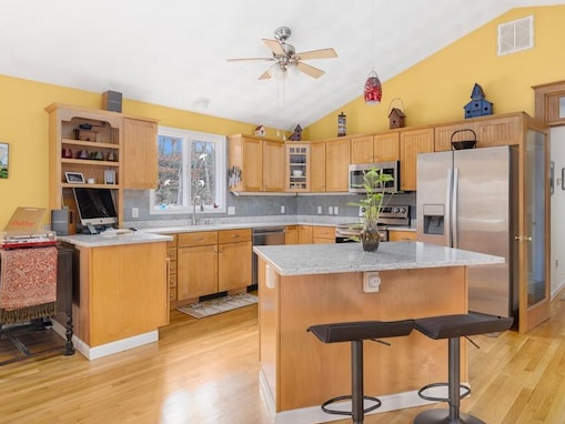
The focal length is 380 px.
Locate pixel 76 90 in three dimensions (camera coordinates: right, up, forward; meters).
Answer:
(-2.16, 1.28, 4.15)

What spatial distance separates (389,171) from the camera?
4.96 m

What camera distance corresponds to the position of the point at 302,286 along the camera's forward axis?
2211mm

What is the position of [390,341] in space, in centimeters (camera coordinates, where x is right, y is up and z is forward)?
(68, -81, 237)

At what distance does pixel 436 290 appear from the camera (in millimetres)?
2401

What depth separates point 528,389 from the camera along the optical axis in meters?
2.52

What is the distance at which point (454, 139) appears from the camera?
4.24 metres

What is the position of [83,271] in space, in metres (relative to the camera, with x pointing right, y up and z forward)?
(-1.64, -0.49, 3.31)

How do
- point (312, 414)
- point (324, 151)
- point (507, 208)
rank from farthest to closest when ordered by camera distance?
point (324, 151)
point (507, 208)
point (312, 414)

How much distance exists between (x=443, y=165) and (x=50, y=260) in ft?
12.5

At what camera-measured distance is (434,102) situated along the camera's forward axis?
4.86m

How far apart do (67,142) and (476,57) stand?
466 centimetres

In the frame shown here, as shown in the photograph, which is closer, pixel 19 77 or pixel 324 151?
pixel 19 77

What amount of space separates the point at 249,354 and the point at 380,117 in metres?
3.84

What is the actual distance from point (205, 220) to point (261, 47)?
2425mm

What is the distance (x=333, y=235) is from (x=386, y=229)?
0.86 metres

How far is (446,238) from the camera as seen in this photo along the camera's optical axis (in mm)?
4005

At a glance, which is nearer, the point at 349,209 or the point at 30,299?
the point at 30,299

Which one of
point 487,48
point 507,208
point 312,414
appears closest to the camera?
point 312,414

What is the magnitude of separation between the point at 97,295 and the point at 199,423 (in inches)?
60.4

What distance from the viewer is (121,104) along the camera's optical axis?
4.30 meters

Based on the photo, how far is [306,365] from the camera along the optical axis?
224 centimetres
